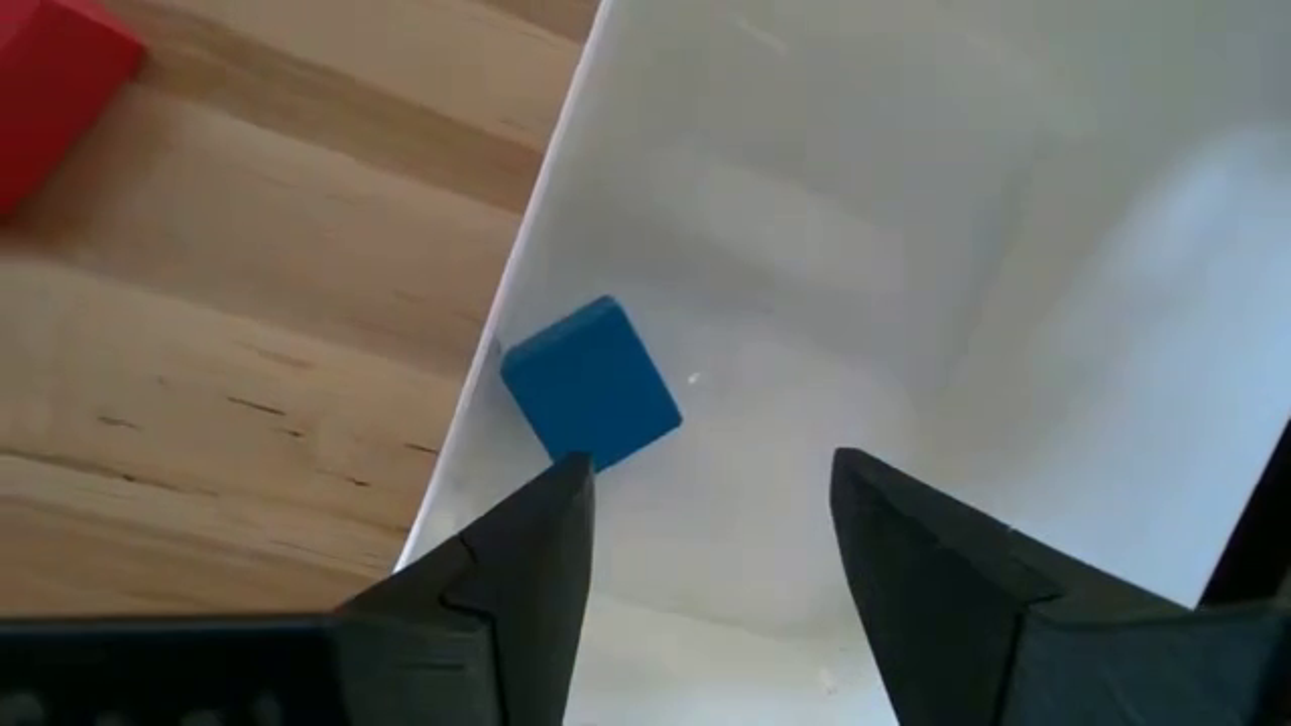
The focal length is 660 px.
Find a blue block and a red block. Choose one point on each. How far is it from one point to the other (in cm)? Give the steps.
Blue block: pixel (579, 374), depth ≈ 14.4 cm
Red block: pixel (69, 51), depth ≈ 12.5 cm
Difference in the image plane ≈ 11.5 cm
Depth difference = 14.4 - 12.5 = 1.9 cm
Straight-line distance = √(difference in the image plane² + depth difference²) = √(11.5² + 1.9²) = 11.7 cm
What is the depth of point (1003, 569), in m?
0.07
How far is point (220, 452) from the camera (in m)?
0.16
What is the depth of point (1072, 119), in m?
0.19
